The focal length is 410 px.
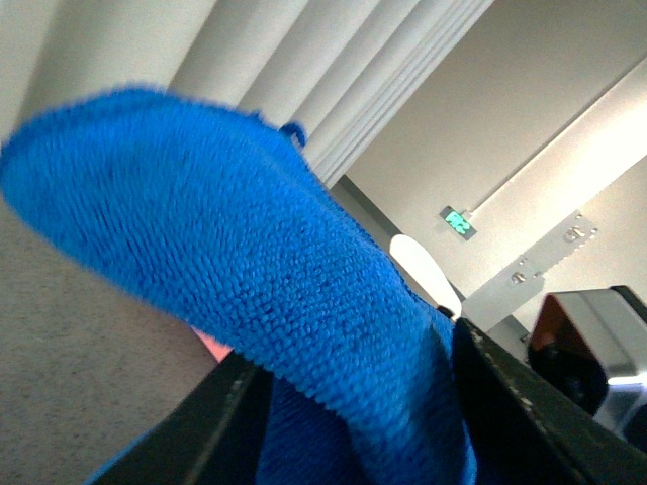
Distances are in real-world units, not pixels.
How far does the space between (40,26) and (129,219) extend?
378 millimetres

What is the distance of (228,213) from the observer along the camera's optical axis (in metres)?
0.09

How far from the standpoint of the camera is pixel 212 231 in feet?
0.27

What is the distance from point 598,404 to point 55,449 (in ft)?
1.12

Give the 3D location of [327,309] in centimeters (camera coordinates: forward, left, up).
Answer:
(8.1, -0.1, -1.2)

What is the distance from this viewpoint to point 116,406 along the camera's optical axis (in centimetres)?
33.9

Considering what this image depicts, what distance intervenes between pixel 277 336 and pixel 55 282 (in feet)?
1.30

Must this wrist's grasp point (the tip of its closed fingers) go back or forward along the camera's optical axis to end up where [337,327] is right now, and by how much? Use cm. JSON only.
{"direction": "back", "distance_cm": 2.1}

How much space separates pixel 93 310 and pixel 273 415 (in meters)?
0.36

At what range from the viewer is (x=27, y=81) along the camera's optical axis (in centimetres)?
37.3

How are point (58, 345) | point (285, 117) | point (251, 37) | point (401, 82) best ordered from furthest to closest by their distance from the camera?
point (401, 82) → point (285, 117) → point (251, 37) → point (58, 345)

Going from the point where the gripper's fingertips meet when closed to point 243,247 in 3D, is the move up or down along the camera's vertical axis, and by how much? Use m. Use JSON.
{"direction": "up", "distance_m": 0.022}

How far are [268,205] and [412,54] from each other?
953mm

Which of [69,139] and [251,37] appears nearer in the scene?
[69,139]

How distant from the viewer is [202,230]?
0.268 feet

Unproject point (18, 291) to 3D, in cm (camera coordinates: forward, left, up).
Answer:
(35.7, 27.2, -3.8)

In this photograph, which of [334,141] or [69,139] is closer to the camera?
[69,139]

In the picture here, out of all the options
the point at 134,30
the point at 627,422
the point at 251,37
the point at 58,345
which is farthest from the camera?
the point at 251,37

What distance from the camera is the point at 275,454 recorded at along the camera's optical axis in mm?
94

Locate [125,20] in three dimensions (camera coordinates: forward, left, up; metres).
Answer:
(0.413, 0.204, 0.236)

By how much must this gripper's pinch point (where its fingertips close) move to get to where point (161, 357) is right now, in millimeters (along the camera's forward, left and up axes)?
(299, 170, -87)

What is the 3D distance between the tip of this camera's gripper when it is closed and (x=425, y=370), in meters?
0.02

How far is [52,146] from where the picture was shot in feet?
0.27

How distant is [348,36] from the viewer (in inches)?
26.25

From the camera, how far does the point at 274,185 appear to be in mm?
94

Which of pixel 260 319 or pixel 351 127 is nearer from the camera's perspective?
pixel 260 319

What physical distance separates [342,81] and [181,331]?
0.57 meters
